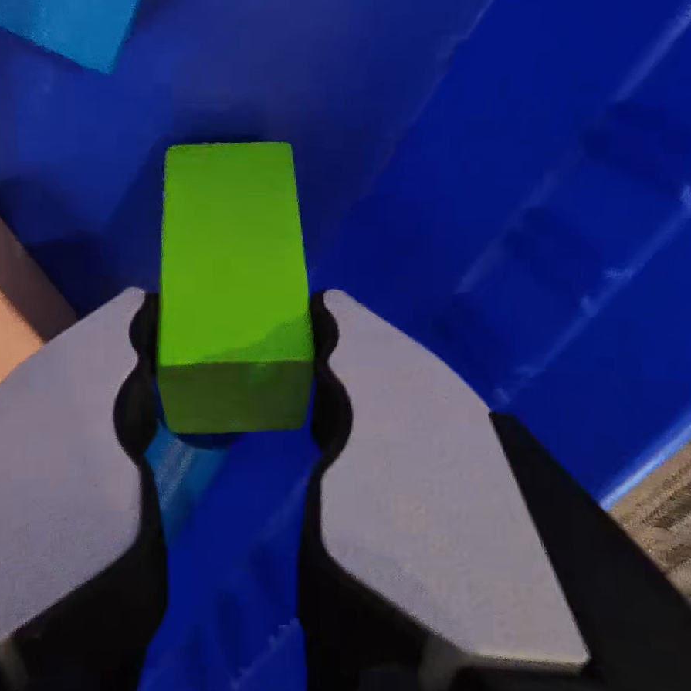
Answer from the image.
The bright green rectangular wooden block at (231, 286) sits 0.120 meters from the camera.
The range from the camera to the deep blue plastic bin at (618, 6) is 0.134 meters.
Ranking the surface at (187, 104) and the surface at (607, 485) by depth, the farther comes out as the surface at (187, 104).
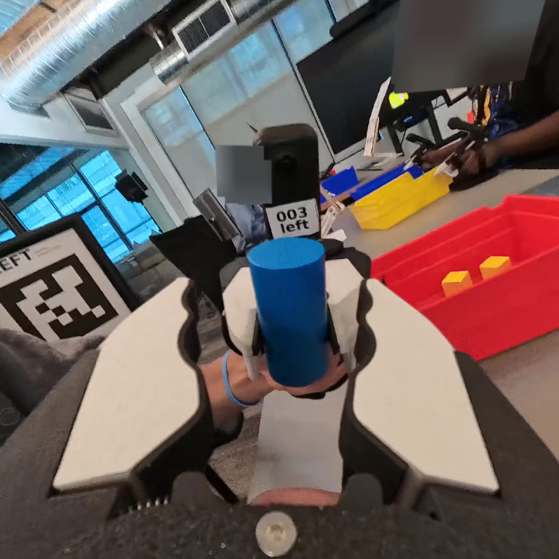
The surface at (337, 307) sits 0.148 meters from the camera.
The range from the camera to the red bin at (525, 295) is 0.341 meters.
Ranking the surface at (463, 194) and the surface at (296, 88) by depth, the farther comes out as the surface at (296, 88).
